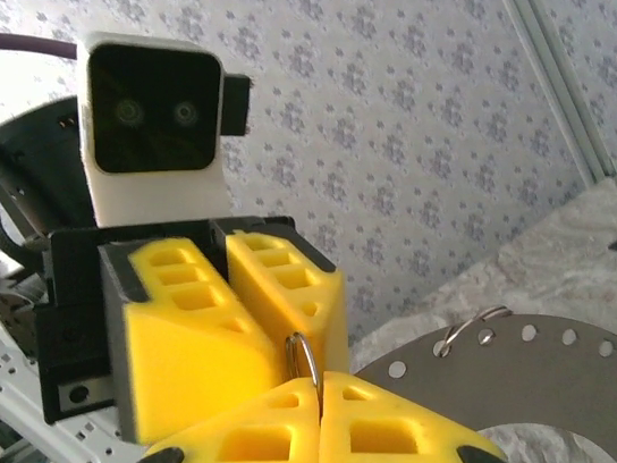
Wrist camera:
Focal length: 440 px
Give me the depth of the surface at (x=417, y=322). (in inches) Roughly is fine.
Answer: 26 inches, roughly.
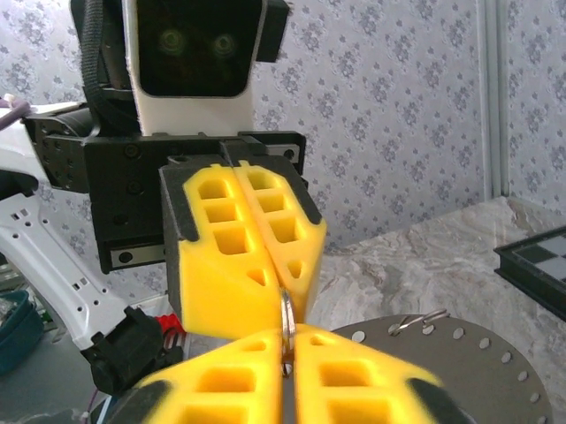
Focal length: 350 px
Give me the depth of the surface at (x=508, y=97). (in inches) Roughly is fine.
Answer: 28 inches, roughly.
